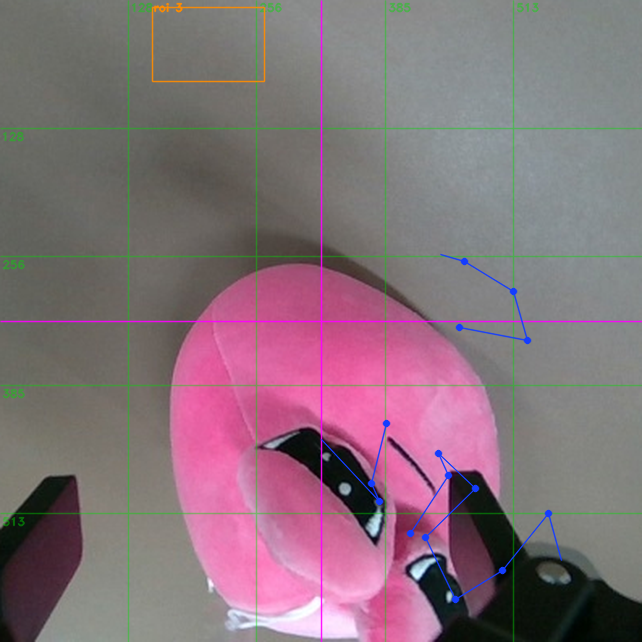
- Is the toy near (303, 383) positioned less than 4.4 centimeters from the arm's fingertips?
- no
